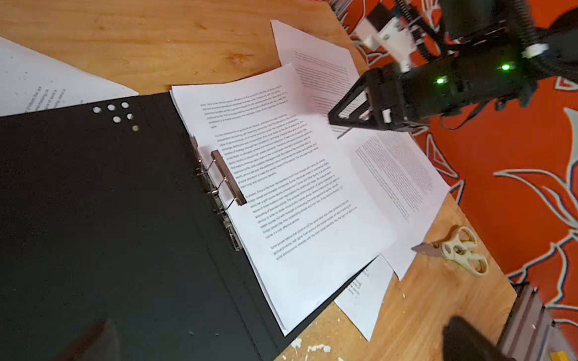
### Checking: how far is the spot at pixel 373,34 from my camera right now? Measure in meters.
0.396 meters.

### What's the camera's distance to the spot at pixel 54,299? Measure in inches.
10.6 inches.

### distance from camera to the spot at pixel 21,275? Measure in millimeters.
262 millimeters.

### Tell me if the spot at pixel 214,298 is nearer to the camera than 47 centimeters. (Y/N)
Y.

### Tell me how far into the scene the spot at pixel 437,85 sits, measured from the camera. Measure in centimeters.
35.8 centimeters.

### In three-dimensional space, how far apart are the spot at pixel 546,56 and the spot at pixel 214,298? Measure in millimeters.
368 millimeters.

